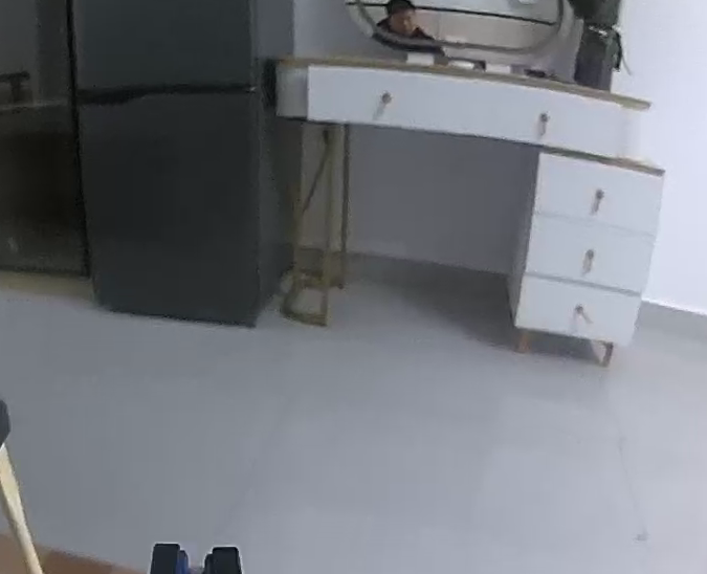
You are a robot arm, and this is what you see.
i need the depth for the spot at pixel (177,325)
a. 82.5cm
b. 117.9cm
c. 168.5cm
c
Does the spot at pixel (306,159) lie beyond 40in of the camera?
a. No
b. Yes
b
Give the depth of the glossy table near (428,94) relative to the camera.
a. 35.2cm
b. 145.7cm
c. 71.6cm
b
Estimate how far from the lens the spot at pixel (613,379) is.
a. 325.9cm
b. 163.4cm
b
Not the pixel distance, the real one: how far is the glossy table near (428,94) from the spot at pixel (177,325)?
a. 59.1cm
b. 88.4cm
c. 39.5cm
b
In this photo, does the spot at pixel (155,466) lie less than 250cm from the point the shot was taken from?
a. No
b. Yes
b
